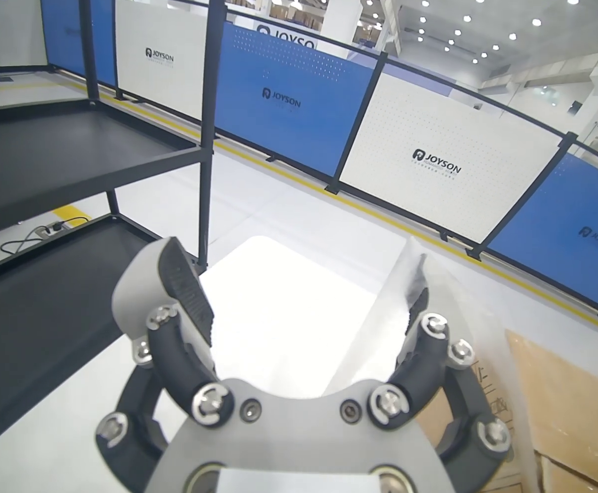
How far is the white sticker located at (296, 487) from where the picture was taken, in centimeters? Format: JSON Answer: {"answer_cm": 4.6}
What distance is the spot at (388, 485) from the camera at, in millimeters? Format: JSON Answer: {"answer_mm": 48}
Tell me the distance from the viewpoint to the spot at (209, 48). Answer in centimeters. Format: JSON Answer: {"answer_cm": 38.3}
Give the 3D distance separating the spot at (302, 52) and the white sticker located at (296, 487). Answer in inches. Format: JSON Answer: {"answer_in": 97.0}
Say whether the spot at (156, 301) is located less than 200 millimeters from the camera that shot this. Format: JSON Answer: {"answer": true}
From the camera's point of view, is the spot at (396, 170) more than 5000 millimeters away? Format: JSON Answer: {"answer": false}
